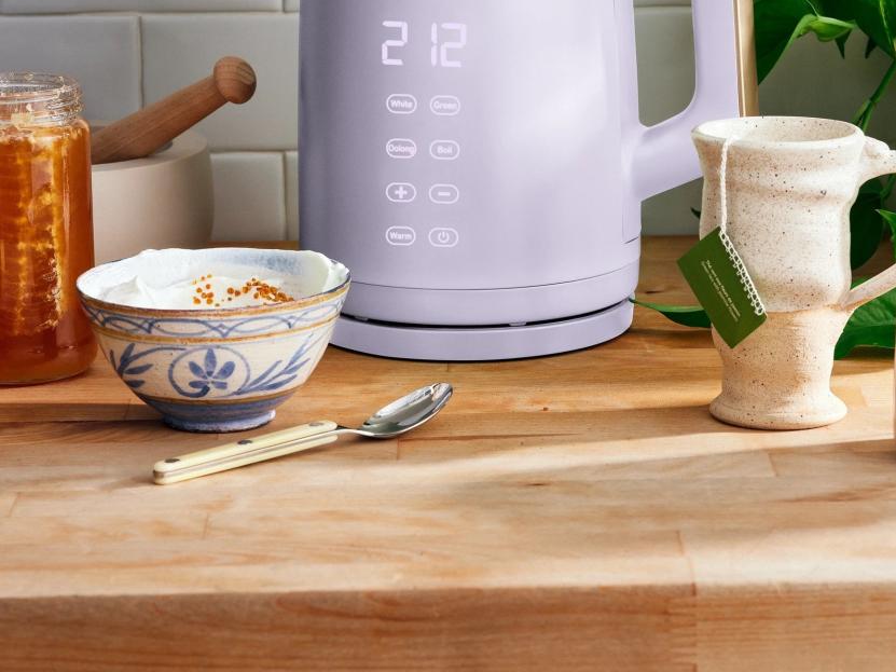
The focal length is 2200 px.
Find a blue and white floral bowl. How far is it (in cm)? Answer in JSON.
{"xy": [215, 339], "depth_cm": 84.0}
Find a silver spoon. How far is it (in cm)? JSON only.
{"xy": [305, 436], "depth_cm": 85.7}
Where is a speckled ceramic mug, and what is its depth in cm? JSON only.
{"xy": [801, 254], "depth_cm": 86.0}
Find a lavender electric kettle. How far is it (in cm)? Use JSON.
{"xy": [496, 46], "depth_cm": 92.7}
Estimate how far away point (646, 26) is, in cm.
118.0
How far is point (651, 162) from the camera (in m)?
0.981
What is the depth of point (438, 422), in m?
0.892
